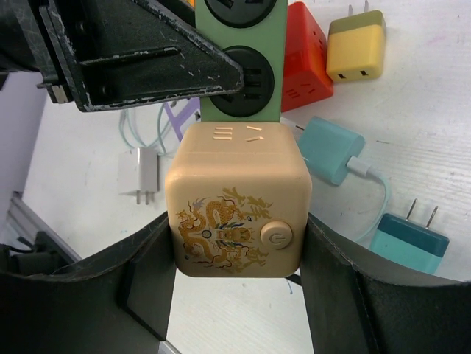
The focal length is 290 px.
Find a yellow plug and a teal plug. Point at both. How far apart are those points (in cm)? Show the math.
Yellow plug: pixel (357, 48), depth ≈ 22.1 cm
Teal plug: pixel (408, 240), depth ≈ 18.7 cm
Offset across the image ≈ 14.2 cm
Depth offset = 22.1 - 18.7 = 3.4 cm
Distance = √(offset across the image² + depth offset²) = √(14.2² + 3.4²) = 14.6 cm
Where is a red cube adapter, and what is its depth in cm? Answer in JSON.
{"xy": [305, 59], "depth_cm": 21.1}
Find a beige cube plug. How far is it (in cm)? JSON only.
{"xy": [235, 210], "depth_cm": 10.6}
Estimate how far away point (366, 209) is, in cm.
22.9
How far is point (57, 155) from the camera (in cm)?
57.0
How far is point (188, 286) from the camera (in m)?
0.329
